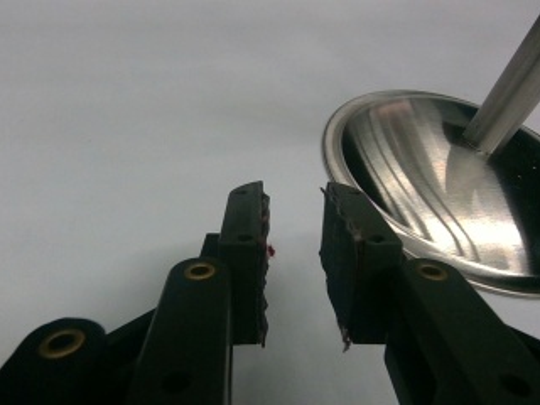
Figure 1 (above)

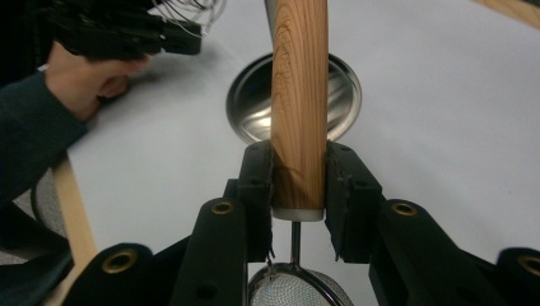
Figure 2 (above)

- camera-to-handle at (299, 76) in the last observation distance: 10.3 cm
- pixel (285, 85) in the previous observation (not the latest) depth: 23.0 cm
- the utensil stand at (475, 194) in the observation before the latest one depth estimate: 17.5 cm
